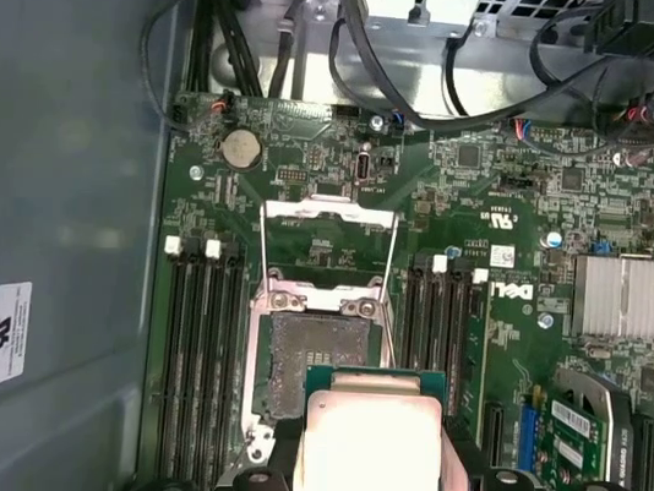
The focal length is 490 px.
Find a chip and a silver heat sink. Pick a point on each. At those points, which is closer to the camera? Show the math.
Chip: at (371, 449), depth ≈ 14.9 cm
Silver heat sink: at (619, 299), depth ≈ 25.3 cm
Comparison: 14.9 < 25.3
Answer: chip
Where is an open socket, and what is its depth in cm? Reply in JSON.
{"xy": [319, 353], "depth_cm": 25.5}
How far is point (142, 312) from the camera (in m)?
0.25
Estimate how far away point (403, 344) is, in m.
0.26
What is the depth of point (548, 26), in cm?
26.0
